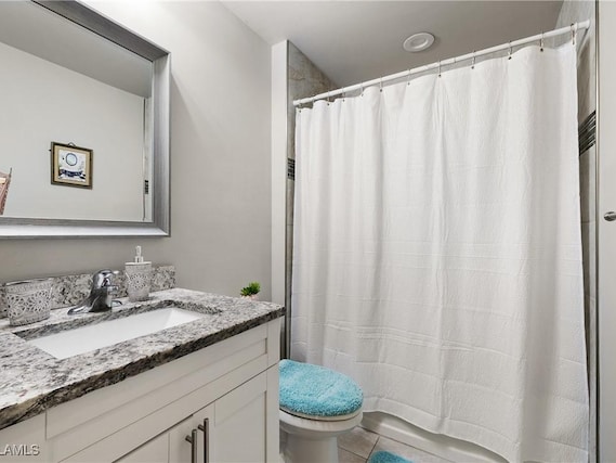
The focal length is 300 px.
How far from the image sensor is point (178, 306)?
1.05m

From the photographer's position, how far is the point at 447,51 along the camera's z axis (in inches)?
74.6

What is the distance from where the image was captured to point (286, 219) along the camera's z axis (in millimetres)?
1821

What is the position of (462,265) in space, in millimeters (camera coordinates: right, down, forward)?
(713, 154, 1361)

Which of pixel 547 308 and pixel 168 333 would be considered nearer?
pixel 168 333

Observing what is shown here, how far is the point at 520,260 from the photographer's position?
3.98 feet

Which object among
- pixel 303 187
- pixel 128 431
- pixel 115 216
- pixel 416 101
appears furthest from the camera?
pixel 303 187

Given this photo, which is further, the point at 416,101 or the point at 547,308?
the point at 416,101

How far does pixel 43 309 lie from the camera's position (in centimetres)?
81

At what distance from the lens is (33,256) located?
888mm

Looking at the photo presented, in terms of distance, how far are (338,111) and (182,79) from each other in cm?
83

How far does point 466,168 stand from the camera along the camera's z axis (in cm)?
136

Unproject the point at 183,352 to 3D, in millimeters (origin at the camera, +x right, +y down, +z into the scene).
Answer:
(-262, 256, 631)

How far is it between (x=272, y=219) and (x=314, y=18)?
1.14 m

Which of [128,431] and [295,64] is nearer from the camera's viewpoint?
[128,431]

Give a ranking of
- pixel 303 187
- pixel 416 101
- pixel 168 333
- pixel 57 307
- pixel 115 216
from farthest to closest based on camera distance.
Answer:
pixel 303 187
pixel 416 101
pixel 115 216
pixel 57 307
pixel 168 333

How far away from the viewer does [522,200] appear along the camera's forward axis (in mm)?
1209

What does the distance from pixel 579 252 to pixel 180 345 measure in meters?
1.41

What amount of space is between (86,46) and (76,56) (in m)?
0.06

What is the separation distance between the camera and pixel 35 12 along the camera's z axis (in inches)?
36.4

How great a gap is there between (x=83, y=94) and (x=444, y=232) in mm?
1533

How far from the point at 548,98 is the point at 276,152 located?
1344 millimetres

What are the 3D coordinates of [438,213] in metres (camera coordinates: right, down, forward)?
(0.62, -0.09, 1.40)
